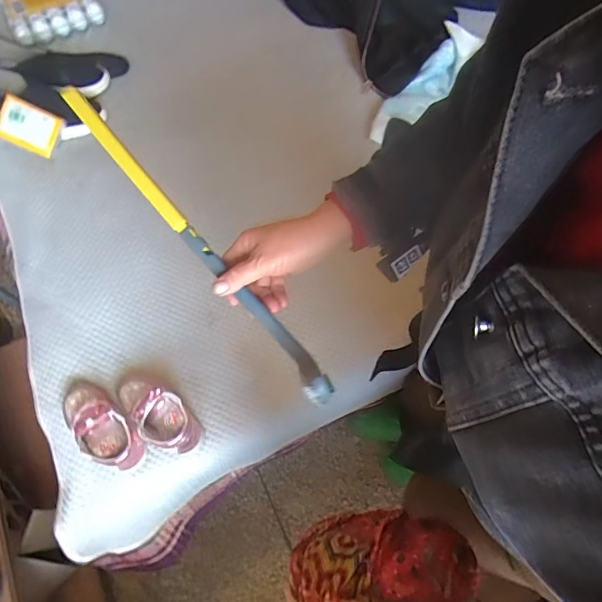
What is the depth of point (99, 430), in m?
0.682
